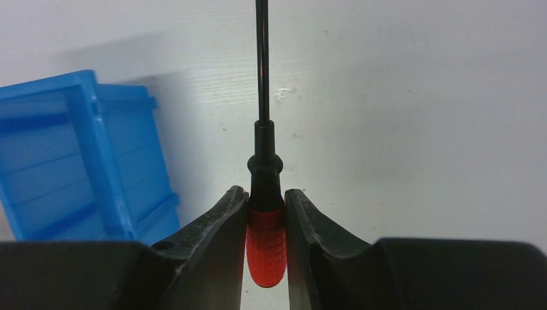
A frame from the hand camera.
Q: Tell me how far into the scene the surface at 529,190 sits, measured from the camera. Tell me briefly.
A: About 13.2 inches from the camera.
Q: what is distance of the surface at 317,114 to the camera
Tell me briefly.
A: I'd estimate 13.7 inches.
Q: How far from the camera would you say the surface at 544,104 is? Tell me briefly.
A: I'd say 12.2 inches.
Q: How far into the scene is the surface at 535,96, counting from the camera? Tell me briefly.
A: Estimated at 12.2 inches.
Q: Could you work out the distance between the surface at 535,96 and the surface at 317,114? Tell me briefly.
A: I get 9.6 inches.
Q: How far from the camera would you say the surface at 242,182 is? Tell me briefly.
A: Estimated at 15.1 inches.
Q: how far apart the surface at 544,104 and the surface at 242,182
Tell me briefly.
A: ~14.4 inches
